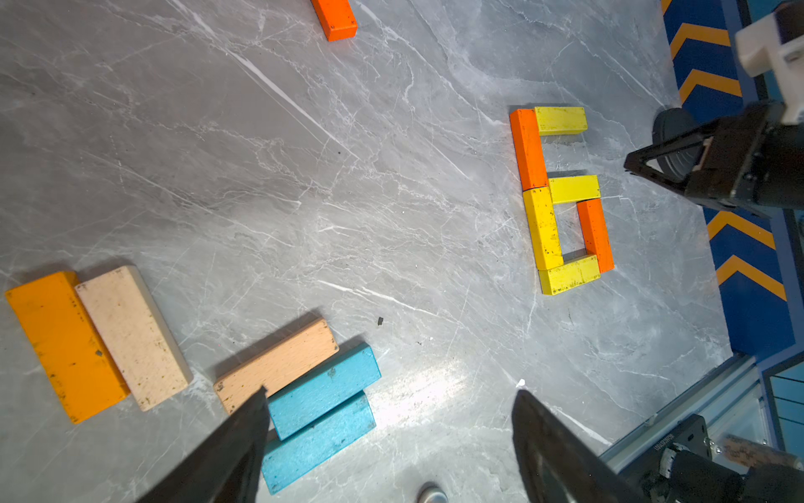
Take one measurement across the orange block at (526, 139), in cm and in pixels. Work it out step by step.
Actual size ≈ 8.9 cm
Edges: (521, 109), (535, 187)
Size in pixels = sqrt((535 - 521)^2 + (187 - 109)^2) = 79 px
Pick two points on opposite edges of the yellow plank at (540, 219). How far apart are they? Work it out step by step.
Actual size ≈ 9.0 cm
Edges: (535, 188), (550, 268)
Size in pixels = sqrt((550 - 535)^2 + (268 - 188)^2) = 81 px
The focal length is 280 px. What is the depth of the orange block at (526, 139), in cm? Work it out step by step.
Distance = focal length * actual size / size in pixels = 280 * 8.9 / 79 = 31.5 cm
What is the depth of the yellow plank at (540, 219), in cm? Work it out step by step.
Distance = focal length * actual size / size in pixels = 280 * 9.0 / 81 = 31.1 cm
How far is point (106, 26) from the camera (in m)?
0.21
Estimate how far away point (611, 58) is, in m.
0.43
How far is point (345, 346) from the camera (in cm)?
25.2
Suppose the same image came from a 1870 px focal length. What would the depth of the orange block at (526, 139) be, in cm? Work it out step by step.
Distance = focal length * actual size / size in pixels = 1870 * 8.9 / 79 = 210.7 cm
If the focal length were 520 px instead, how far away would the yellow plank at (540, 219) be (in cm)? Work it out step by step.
Distance = focal length * actual size / size in pixels = 520 * 9.0 / 81 = 57.8 cm
